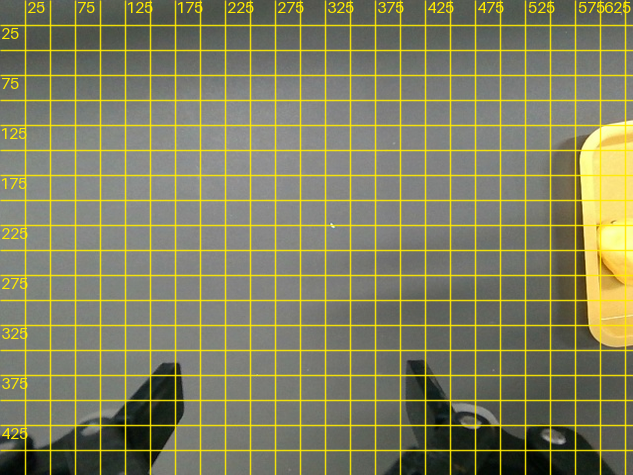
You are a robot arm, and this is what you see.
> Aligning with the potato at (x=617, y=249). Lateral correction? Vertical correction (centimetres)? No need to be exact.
right by 35 cm / up by 3 cm
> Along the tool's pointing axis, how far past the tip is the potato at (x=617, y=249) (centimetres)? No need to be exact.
27 cm
